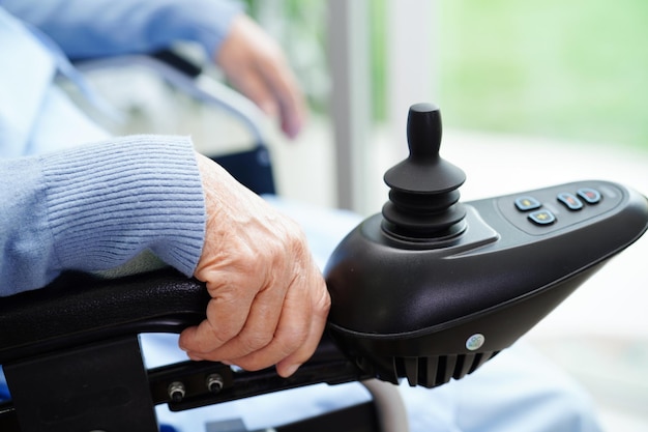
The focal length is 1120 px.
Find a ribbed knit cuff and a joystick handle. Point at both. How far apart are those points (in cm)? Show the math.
Ribbed knit cuff: pixel (125, 202), depth ≈ 56.1 cm
Joystick handle: pixel (423, 184), depth ≈ 57.6 cm
Difference across the image ≈ 15.1 cm
Depth difference = 57.6 − 56.1 = 1.5 cm
Straight-line distance = √(difference across the image² + depth difference²) = √(15.1² + 1.5²) = 15.2 cm
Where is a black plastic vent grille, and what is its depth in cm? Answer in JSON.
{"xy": [439, 368], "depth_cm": 60.6}
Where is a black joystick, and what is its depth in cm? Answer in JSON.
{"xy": [464, 262], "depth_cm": 57.5}
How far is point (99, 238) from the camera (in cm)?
56.5
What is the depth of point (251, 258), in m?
0.576
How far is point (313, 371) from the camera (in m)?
0.623
